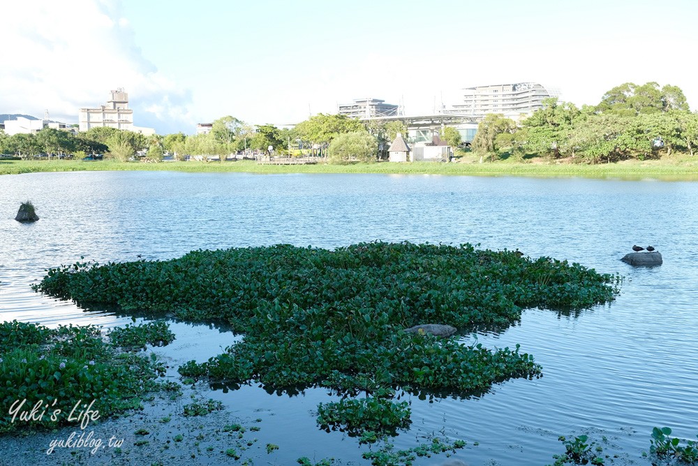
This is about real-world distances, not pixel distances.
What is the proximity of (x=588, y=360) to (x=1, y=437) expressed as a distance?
32.8 ft

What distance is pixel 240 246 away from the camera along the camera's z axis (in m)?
26.3

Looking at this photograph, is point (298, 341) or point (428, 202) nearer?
point (298, 341)

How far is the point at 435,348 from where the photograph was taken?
11.0 meters

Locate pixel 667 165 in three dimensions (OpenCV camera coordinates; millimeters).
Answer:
(40078, -8516, 78375)

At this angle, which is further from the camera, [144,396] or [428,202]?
[428,202]

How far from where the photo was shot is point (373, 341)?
38.3 ft

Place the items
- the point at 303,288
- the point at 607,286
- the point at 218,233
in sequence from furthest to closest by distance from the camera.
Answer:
the point at 218,233 > the point at 607,286 > the point at 303,288

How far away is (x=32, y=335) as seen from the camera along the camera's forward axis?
12109 millimetres

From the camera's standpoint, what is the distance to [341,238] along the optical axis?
93.2ft

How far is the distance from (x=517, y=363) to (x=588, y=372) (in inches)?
53.1

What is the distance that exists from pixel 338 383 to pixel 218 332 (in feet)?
14.6

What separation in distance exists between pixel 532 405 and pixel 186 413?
5.35m

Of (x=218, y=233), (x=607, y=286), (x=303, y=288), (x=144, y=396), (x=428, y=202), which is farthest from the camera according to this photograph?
(x=428, y=202)

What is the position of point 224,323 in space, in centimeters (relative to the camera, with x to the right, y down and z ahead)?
(-293, 212, 1464)

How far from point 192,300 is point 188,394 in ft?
18.1

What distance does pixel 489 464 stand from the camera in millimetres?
8023

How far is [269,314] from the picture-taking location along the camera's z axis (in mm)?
13062

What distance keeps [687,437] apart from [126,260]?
1902 centimetres

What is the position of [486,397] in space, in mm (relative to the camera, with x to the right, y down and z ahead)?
(2264, 2694, 10234)

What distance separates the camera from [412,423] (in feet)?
30.1

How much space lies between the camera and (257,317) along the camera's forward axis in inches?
519

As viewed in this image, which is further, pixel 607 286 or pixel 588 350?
pixel 607 286
